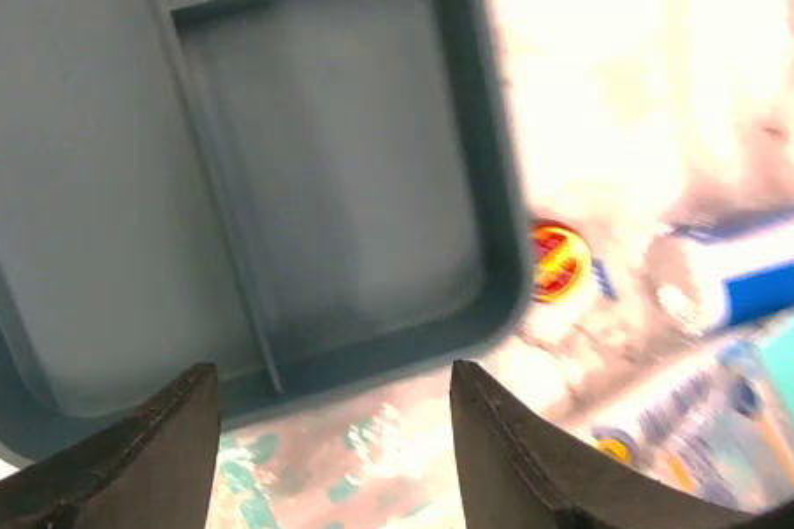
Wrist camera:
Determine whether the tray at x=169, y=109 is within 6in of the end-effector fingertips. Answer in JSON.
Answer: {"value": true}
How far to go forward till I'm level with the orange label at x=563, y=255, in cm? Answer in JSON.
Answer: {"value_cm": 6.7}
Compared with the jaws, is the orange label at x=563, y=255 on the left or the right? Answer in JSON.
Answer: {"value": "right"}
